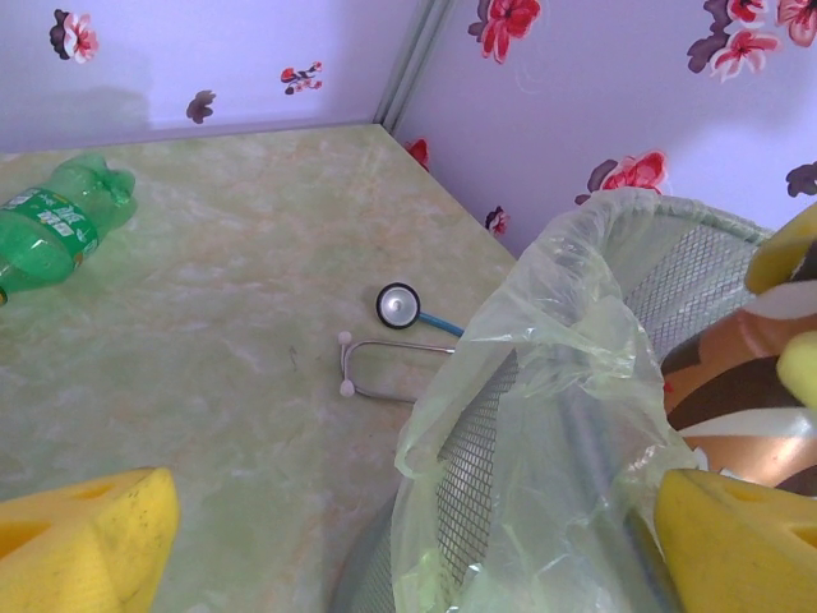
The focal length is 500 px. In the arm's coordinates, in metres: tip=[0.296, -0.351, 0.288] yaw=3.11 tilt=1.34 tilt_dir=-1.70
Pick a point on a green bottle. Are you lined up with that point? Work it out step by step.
Green bottle: pixel (51, 230)
Going straight down, the gripper lands: below the picture
Error right in the picture ≈ -0.190 m
Error up in the picture ≈ 0.234 m
Picture right, in the arm's axes = (cos(yaw), sin(yaw)) = (cos(3.11), sin(3.11)) = (-1.000, 0.032)
Picture up, in the arm's axes = (-sin(yaw), cos(yaw)) = (-0.032, -1.000)
Move = error right × picture right + error up × picture up = -0.190 × (-1.000, 0.032) + 0.234 × (-0.032, -1.000) = (0.183, -0.240) m
Goal = tip + move = (0.296, -0.351) + (0.183, -0.240) = (0.479, -0.591) m
Distance to move = √(0.183² + (-0.240)²) = 0.302 m
Lined up (within 0.02 m)? 0.302 ≥ 0.02, so no
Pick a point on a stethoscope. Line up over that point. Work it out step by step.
Stethoscope: pixel (398, 307)
Going straight down, the gripper lands: below the picture
Error right in the picture ≈ 0.084 m
Error up in the picture ≈ 0.310 m
Picture right, in the arm's axes = (cos(yaw), sin(yaw)) = (cos(3.11), sin(3.11)) = (-1.000, 0.032)
Picture up, in the arm's axes = (-sin(yaw), cos(yaw)) = (-0.032, -1.000)
Move = error right × picture right + error up × picture up = 0.084 × (-1.000, 0.032) + 0.310 × (-0.032, -1.000) = (-0.094, -0.307) m
Goal = tip + move = (0.296, -0.351) + (-0.094, -0.307) = (0.202, -0.658) m
Distance to move = √((-0.094)² + (-0.307)²) = 0.321 m
Lined up before moving (within 0.02 m)? 0.321 ≥ 0.02, so no
